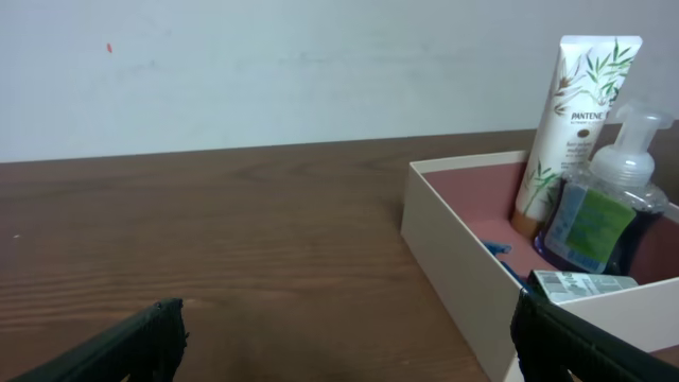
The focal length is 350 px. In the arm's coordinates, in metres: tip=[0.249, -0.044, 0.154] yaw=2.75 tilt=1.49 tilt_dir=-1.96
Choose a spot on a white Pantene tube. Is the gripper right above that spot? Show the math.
White Pantene tube: at (595, 58)
Going straight down, the gripper lands: below the picture
Error right in the picture ≈ 0.220 m
Error up in the picture ≈ 0.253 m
Picture right, in the arm's axes = (cos(yaw), sin(yaw)) = (cos(2.75), sin(2.75)) = (-0.924, 0.382)
Picture up, in the arm's axes = (-sin(yaw), cos(yaw)) = (-0.382, -0.924)
Move = error right * picture right + error up * picture up = 0.220 * (-0.924, 0.382) + 0.253 * (-0.382, -0.924) = (-0.300, -0.150) m
New position = tip + move = (0.249, -0.044) + (-0.300, -0.150) = (-0.051, -0.194) m
Length of the move = sqrt((-0.300)^2 + (-0.150)^2) = 0.335 m
Lined up (within 0.02 m)? 0.335 >= 0.02, so no
